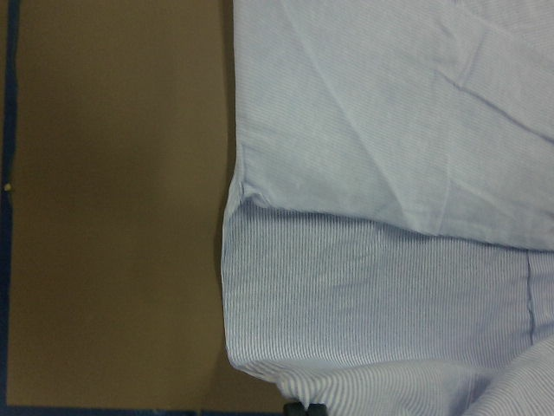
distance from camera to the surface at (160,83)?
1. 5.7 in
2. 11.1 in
2
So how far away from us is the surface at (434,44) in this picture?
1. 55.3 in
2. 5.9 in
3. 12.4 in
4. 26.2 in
3
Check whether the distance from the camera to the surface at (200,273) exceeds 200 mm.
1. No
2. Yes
2
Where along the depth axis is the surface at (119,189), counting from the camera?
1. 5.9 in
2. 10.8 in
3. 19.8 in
2
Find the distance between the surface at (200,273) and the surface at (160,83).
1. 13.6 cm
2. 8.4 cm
1
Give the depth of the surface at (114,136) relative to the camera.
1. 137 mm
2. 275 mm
2
